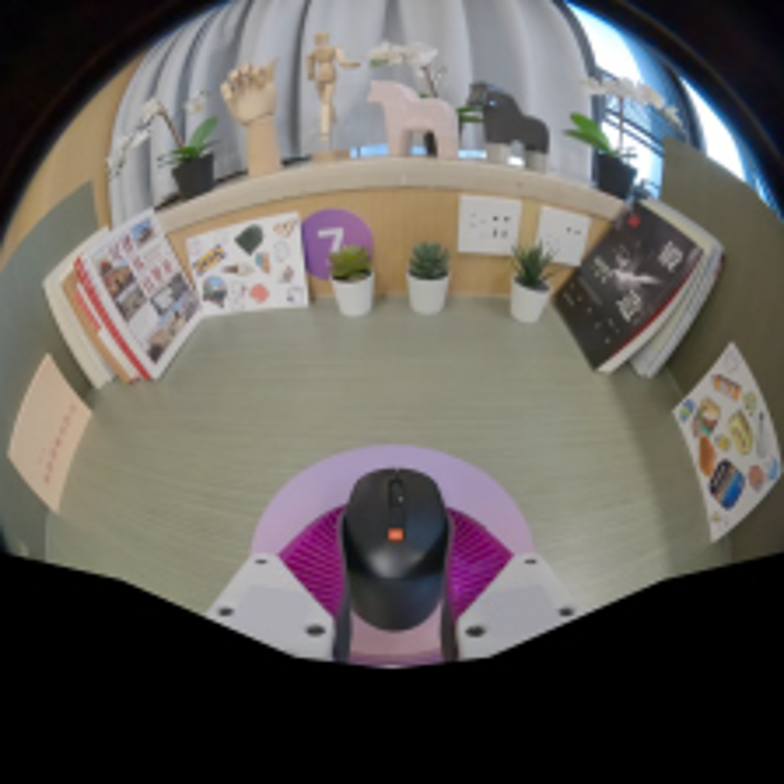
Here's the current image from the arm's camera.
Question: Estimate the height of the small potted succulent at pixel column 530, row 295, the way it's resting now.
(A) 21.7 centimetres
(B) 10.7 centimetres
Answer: B

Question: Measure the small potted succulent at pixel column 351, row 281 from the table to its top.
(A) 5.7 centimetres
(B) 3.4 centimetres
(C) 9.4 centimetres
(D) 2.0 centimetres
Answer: C

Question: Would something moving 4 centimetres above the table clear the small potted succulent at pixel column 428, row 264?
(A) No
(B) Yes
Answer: A

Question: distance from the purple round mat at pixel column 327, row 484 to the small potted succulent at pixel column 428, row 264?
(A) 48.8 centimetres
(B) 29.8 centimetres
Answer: B

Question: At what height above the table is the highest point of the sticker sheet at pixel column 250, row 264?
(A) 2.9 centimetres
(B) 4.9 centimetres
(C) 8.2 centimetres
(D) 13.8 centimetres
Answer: D

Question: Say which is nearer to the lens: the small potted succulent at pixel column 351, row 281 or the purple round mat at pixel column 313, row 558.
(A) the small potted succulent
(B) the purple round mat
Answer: B

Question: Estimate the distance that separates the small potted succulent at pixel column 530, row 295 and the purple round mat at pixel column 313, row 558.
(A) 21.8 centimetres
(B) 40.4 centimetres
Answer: B

